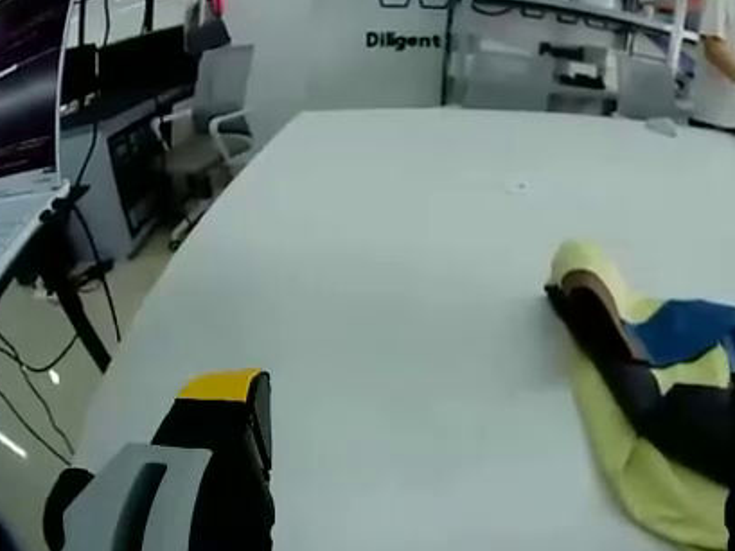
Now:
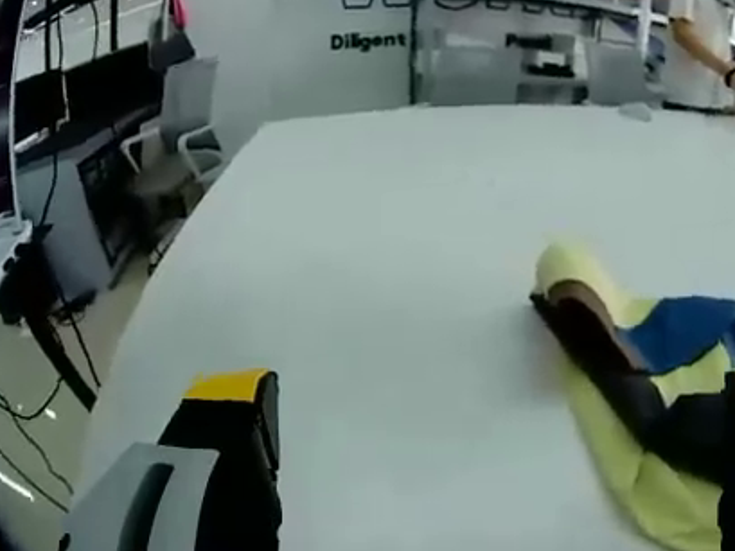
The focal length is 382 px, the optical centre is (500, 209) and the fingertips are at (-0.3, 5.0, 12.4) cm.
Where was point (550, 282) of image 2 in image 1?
[564, 272]
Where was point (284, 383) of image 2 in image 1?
[283, 375]
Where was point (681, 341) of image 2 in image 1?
[683, 340]
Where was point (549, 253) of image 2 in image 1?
[564, 247]
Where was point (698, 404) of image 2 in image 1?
[695, 396]
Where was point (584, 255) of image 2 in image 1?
[599, 252]
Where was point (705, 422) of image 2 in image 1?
[702, 415]
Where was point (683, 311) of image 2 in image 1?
[688, 313]
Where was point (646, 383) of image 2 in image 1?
[645, 373]
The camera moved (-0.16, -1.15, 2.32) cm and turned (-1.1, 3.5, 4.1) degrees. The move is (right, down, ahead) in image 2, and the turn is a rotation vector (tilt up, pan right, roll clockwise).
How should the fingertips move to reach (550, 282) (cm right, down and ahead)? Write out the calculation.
Same point in image 1: (564, 272)
Lens distortion: small
With the camera's turn undone = (564, 272) rotated by (1.1, -3.5, -4.1) degrees = (544, 260)
Parallax in y = 260 − 282 = -22 px
Pixels from centre = 260 − 209 = 51 px
Depth = (focal length × move down − pixels from centre × move ahead) / parallax = (382 × (-1.15) − 51 × 2.32) / (-22) = (-439.3 − 118.32) / (-22) = -557.62 / (-22) = 25.3 cm
Right of the camera = (x − centre x) × depth / focal length = (550 − 500) × 25.3 / 382 = 3.3 cm
Down from the camera = (y − centre y) × depth / focal length = (282 − 209) × 25.3 / 382 = 4.8 cm
From the fingertips = (right, down, depth) − fingertips = (3.3, 4.8, 25.3) − (-0.3, 5.0, 12.4) = (3.6, -0.2, 12.9) cm
Between the fingers? no
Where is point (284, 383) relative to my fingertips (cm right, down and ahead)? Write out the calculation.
Same point in image 1: (283, 375)
Lens distortion: too large to triangulate
Estimated depth ≈ 22.9 cm
Right of the camera ≈ -16.0 cm
Down from the camera ≈ 12.9 cm
From the fingertips = (right, down, depth) − fingertips = (-16.0, 12.9, 22.9) − (-0.3, 5.0, 12.4) = (-15.7, 7.9, 10.5) cm
Between the fingers? no
